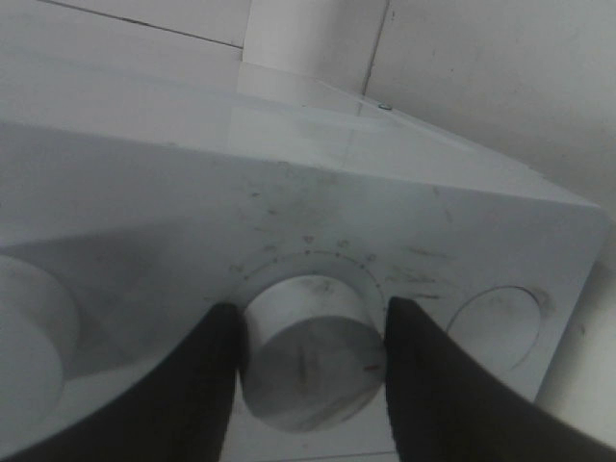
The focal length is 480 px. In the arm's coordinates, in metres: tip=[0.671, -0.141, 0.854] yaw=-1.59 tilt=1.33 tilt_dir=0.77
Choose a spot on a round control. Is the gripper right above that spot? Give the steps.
Round control: at (29, 328)
Going straight down, the gripper lands at: (308, 336)
Error right in the image: about 0.003 m
Error up in the image: about -0.002 m
Image right, in the arm's axes = (cos(yaw), sin(yaw)) = (cos(-1.59), sin(-1.59)) = (-0.019, -1.000)
Image up, in the arm's axes = (-sin(yaw), cos(yaw)) = (1.000, -0.019)
Move = error right * image right + error up * image up = 0.003 * (-0.019, -1.000) + (-0.002) * (1.000, -0.019) = (-0.002, -0.003) m
New position = tip + move = (0.671, -0.141) + (-0.002, -0.003) = (0.669, -0.144) m
Length of the move = sqrt((-0.002)^2 + (-0.003)^2) = 0.004 m
Lined up (within 0.02 m)? 0.004 < 0.02, so yes
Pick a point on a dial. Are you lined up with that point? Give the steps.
Dial: at (310, 351)
Going straight down, the gripper lands at: (308, 336)
Error right in the image: about 0.010 m
Error up in the image: about -0.006 m
Image right, in the arm's axes = (cos(yaw), sin(yaw)) = (cos(-1.59), sin(-1.59)) = (-0.019, -1.000)
Image up, in the arm's axes = (-sin(yaw), cos(yaw)) = (1.000, -0.019)
Move = error right * image right + error up * image up = 0.010 * (-0.019, -1.000) + (-0.006) * (1.000, -0.019) = (-0.006, -0.010) m
New position = tip + move = (0.671, -0.141) + (-0.006, -0.010) = (0.665, -0.151) m
Length of the move = sqrt((-0.006)^2 + (-0.010)^2) = 0.012 m
Lined up (within 0.02 m)? 0.012 < 0.02, so yes
